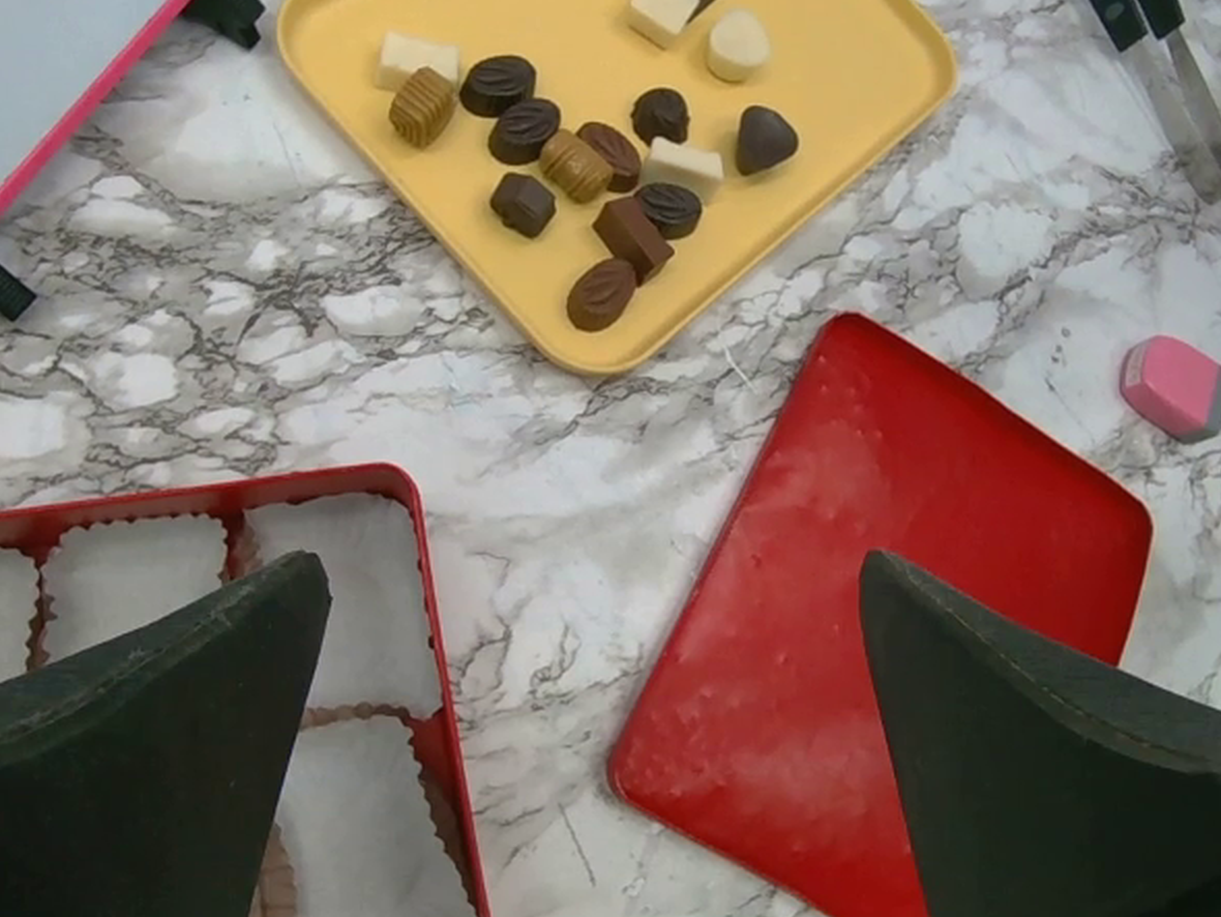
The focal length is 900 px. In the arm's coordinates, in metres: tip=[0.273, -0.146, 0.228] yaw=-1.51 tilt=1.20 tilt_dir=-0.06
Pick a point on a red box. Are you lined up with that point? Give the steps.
Red box: pixel (104, 510)
Spot straight below the gripper: (445, 672)
Gap right in the picture ≈ -0.116 m
Gap up in the picture ≈ 0.046 m
Picture right, in the arm's axes = (cos(yaw), sin(yaw)) = (cos(-1.51), sin(-1.51)) = (0.061, -0.998)
Picture up, in the arm's axes = (-sin(yaw), cos(yaw)) = (0.998, 0.061)
Move = gap right × picture right + gap up × picture up = -0.116 × (0.061, -0.998) + 0.046 × (0.998, 0.061) = (0.039, 0.119) m
Goal = tip + move = (0.273, -0.146) + (0.039, 0.119) = (0.312, -0.027) m
Length of the move = √(0.039² + 0.119²) = 0.125 m
Lined up (within 0.02 m)? 0.125 ≥ 0.02, so no
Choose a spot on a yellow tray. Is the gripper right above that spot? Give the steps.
Yellow tray: pixel (859, 75)
Spot straight below the gripper: (445, 672)
Gap right in the picture ≈ 0.200 m
Gap up in the picture ≈ 0.314 m
Picture right, in the arm's axes = (cos(yaw), sin(yaw)) = (cos(-1.51), sin(-1.51)) = (0.061, -0.998)
Picture up, in the arm's axes = (-sin(yaw), cos(yaw)) = (0.998, 0.061)
Move = gap right × picture right + gap up × picture up = 0.200 × (0.061, -0.998) + 0.314 × (0.998, 0.061) = (0.326, -0.180) m
Goal = tip + move = (0.273, -0.146) + (0.326, -0.180) = (0.599, -0.326) m
Length of the move = √(0.326² + (-0.180)²) = 0.372 m
Lined up (within 0.02 m)? 0.372 ≥ 0.02, so no
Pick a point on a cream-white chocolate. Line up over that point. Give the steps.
Cream-white chocolate: pixel (681, 166)
Spot straight below the gripper: (445, 672)
Gap right in the picture ≈ 0.091 m
Gap up in the picture ≈ 0.225 m
Picture right, in the arm's axes = (cos(yaw), sin(yaw)) = (cos(-1.51), sin(-1.51)) = (0.061, -0.998)
Picture up, in the arm's axes = (-sin(yaw), cos(yaw)) = (0.998, 0.061)
Move = gap right × picture right + gap up × picture up = 0.091 × (0.061, -0.998) + 0.225 × (0.998, 0.061) = (0.230, -0.077) m
Goal = tip + move = (0.273, -0.146) + (0.230, -0.077) = (0.503, -0.223) m
Length of the move = √(0.230² + (-0.077)²) = 0.243 m
Lined up before moving (within 0.02 m)? 0.243 ≥ 0.02, so no
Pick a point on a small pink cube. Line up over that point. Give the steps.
Small pink cube: pixel (1176, 383)
Spot straight below the gripper: (445, 672)
Gap right in the picture ≈ 0.369 m
Gap up in the picture ≈ 0.151 m
Picture right, in the arm's axes = (cos(yaw), sin(yaw)) = (cos(-1.51), sin(-1.51)) = (0.061, -0.998)
Picture up, in the arm's axes = (-sin(yaw), cos(yaw)) = (0.998, 0.061)
Move = gap right × picture right + gap up × picture up = 0.369 × (0.061, -0.998) + 0.151 × (0.998, 0.061) = (0.173, -0.359) m
Goal = tip + move = (0.273, -0.146) + (0.173, -0.359) = (0.446, -0.505) m
Length of the move = √(0.173² + (-0.359)²) = 0.399 m
Lined up before moving (within 0.02 m)? 0.399 ≥ 0.02, so no
